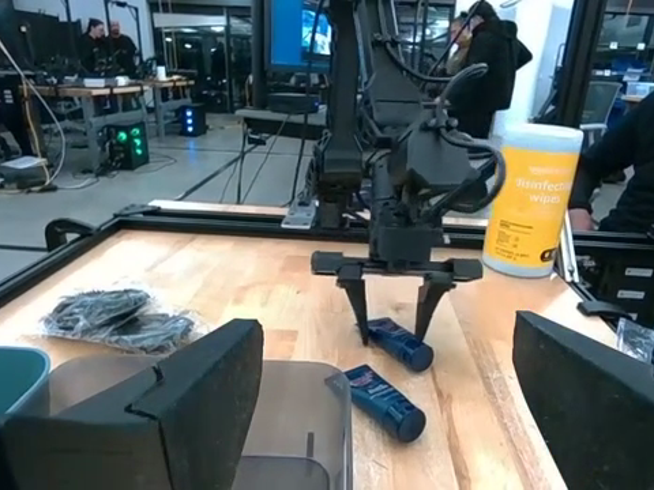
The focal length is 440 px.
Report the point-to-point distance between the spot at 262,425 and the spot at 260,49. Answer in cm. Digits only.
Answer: 115.3
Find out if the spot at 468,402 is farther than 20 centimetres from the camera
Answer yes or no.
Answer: Yes.
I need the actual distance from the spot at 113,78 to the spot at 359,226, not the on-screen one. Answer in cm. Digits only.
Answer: 494.9
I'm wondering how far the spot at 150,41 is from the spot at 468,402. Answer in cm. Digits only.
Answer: 581.5
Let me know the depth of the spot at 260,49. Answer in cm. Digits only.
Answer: 124.5
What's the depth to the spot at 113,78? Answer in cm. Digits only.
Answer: 478.4
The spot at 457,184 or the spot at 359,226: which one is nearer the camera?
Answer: spot at 457,184
